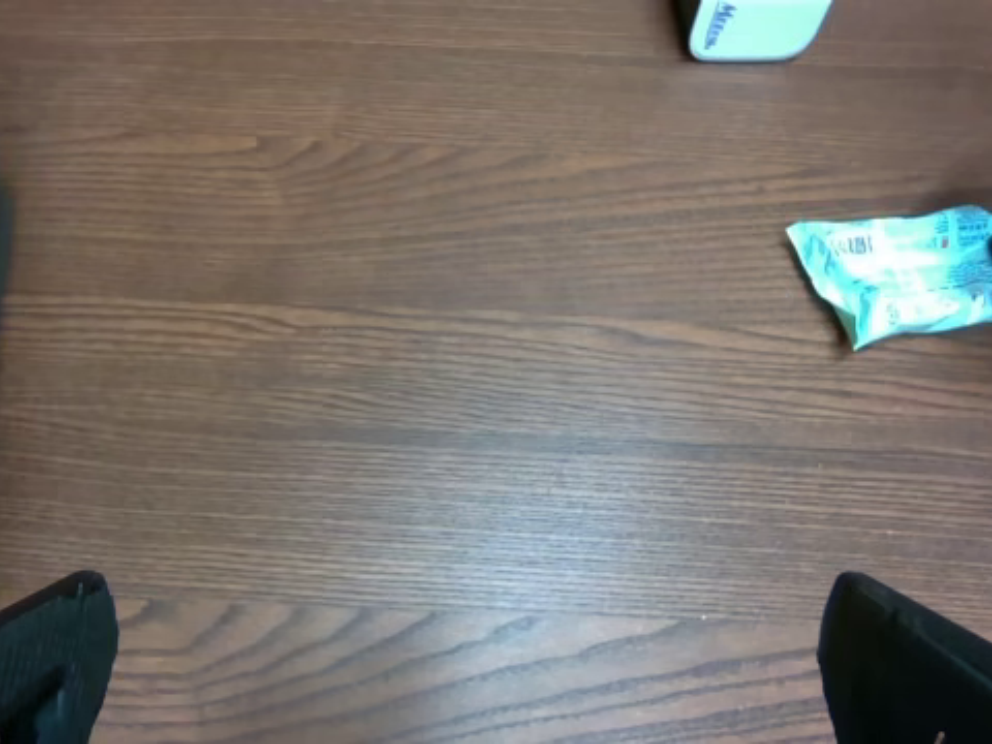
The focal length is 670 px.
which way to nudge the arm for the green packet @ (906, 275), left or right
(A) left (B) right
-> B
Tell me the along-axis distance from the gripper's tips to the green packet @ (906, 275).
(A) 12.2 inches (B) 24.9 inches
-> A
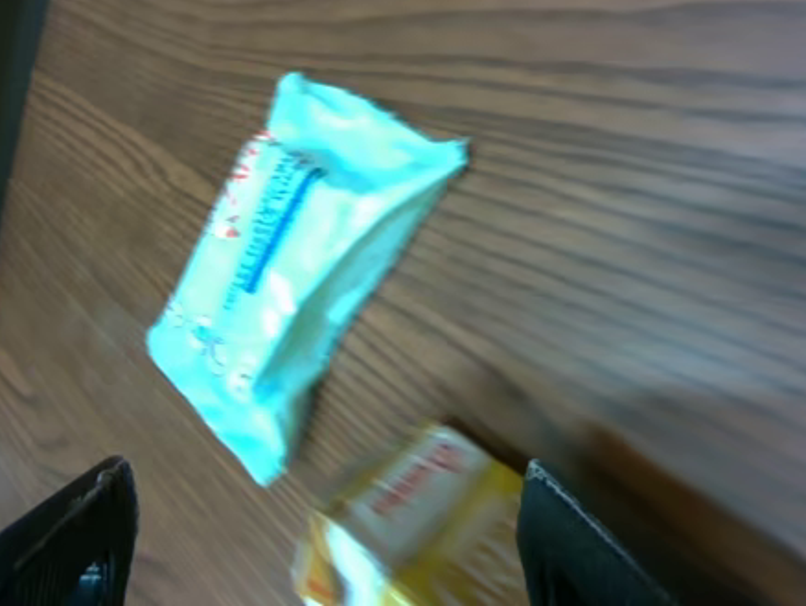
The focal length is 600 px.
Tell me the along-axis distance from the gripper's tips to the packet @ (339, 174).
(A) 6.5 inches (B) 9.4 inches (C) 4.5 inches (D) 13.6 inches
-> C
